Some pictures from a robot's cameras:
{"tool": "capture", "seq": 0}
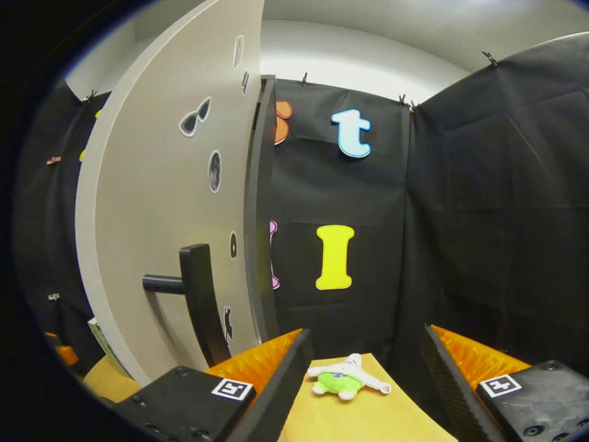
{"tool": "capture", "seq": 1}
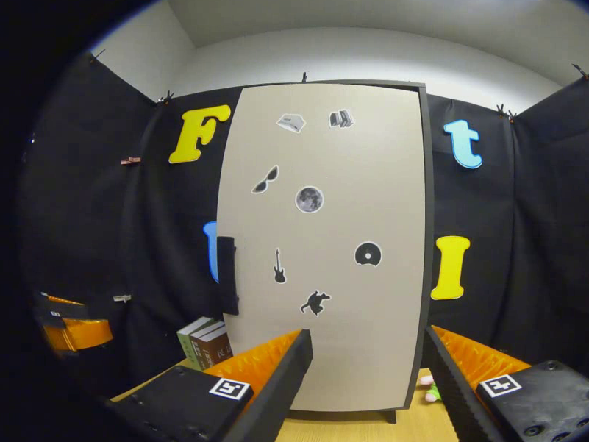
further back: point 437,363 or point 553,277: point 553,277
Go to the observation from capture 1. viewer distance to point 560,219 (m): 0.465
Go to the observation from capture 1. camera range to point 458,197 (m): 0.830
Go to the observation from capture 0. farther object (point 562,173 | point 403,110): point 403,110
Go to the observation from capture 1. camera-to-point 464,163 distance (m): 0.805
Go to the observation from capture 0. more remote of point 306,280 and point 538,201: point 306,280
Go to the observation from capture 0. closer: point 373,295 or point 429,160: point 429,160
